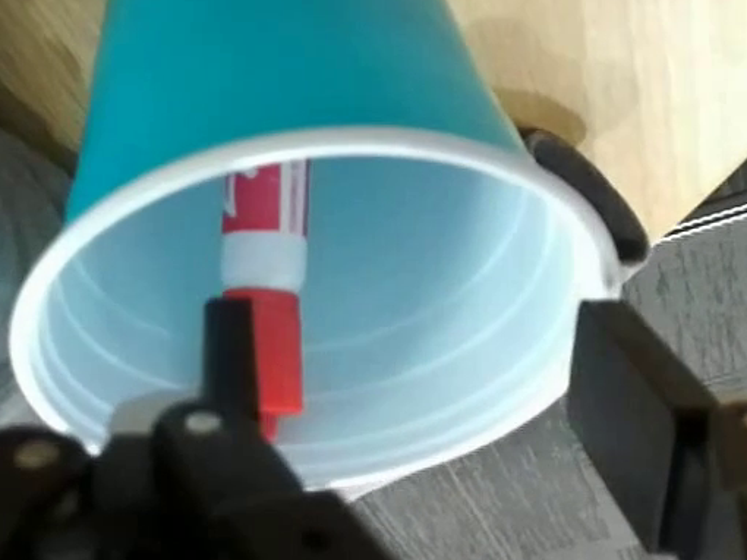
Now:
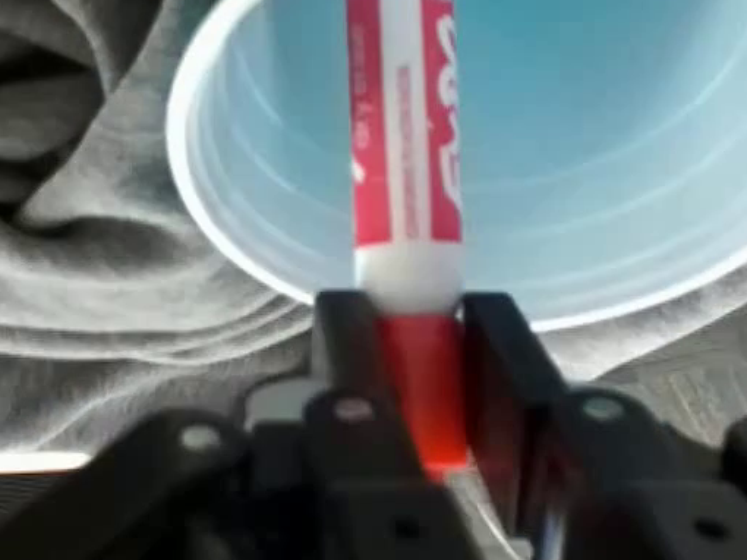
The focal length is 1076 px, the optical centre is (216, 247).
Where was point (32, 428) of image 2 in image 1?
out of view
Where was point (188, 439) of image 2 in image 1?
on the gripper
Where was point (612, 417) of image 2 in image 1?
on the gripper
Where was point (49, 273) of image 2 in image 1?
out of view
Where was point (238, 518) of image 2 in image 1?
on the gripper
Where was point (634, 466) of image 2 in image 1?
on the gripper
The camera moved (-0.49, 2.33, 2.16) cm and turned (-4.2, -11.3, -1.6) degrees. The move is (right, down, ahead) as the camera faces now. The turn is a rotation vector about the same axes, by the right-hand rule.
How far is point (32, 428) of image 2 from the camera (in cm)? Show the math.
In image 1: out of view, so can't triangulate
Depth by eye ≈ 37.9 cm
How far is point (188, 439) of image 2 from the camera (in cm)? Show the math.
In image 1: it moves with the camera, so can't triangulate
Depth by eye ≈ 11.9 cm
